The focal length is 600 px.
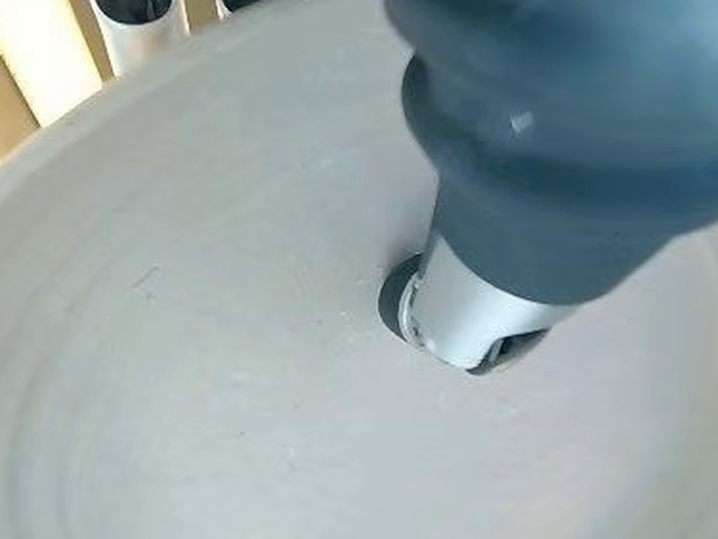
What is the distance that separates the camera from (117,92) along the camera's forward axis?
0.247 ft

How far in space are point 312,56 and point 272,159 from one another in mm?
19

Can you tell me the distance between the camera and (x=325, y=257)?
114 millimetres

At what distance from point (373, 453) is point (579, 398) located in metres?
0.054

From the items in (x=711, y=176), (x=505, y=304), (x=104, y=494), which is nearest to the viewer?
(x=711, y=176)

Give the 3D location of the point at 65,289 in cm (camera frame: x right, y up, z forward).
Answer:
(-4.9, -0.3, 9.6)

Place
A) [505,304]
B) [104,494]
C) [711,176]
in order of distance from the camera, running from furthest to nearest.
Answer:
[104,494] → [505,304] → [711,176]

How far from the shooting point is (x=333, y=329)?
124 millimetres

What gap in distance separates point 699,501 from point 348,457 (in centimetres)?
10.4

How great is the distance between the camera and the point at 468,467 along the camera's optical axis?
15.8 cm

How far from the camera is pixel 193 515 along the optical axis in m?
0.136

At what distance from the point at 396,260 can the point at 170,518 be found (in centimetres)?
7.7

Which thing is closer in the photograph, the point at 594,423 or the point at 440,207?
the point at 440,207

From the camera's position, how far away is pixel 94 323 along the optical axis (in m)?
0.105

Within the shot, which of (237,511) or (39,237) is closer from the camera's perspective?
(39,237)

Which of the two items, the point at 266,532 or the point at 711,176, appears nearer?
the point at 711,176

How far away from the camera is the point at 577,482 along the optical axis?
17.2 centimetres

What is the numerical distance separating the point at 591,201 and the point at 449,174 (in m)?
0.017

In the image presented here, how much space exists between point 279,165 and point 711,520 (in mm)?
162

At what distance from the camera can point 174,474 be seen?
0.427ft

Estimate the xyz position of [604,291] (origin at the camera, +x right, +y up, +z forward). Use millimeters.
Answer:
(34, -3, 89)

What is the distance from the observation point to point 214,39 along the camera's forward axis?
77mm

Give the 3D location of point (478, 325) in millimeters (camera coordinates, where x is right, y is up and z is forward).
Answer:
(19, -9, 98)
